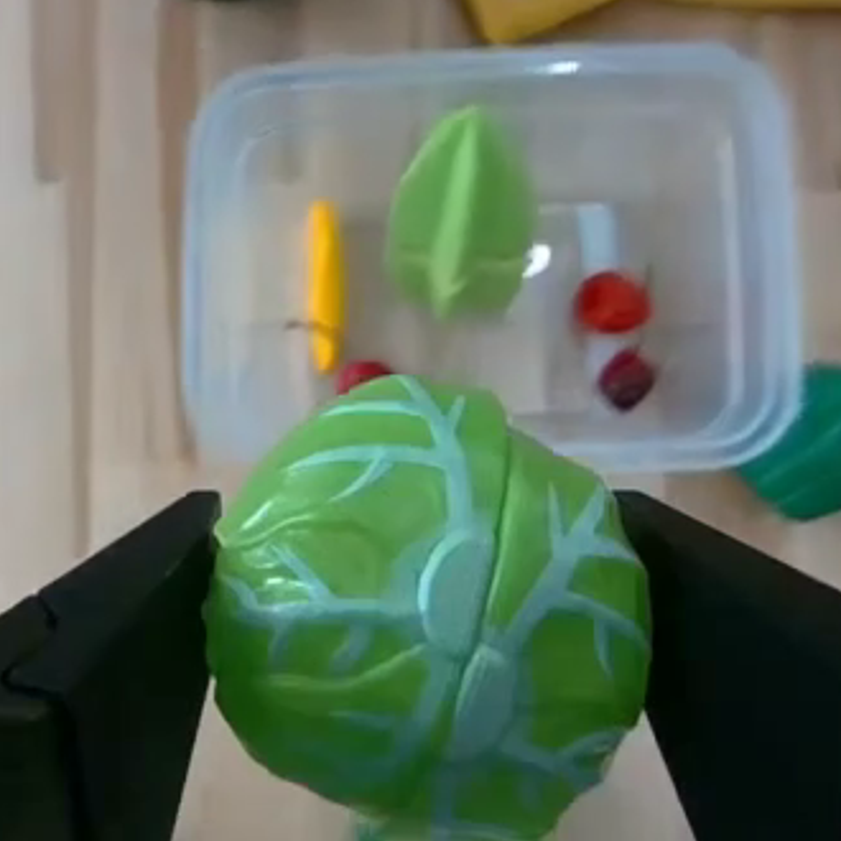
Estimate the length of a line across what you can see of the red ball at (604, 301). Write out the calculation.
True size ~ 2.6 cm
Opposite edges: (574, 301), (648, 301)
Apparent size = 648 - 574 = 74 px
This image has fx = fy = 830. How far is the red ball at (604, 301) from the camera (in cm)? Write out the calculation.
Depth = focal length * true size / apparent size = 830 * 2.6 / 74 = 29.2 cm
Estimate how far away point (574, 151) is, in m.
0.321
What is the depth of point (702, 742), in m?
0.081
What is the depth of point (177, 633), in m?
0.081
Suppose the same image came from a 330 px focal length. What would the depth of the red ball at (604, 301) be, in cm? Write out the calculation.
Depth = focal length * true size / apparent size = 330 * 2.6 / 74 = 11.6 cm
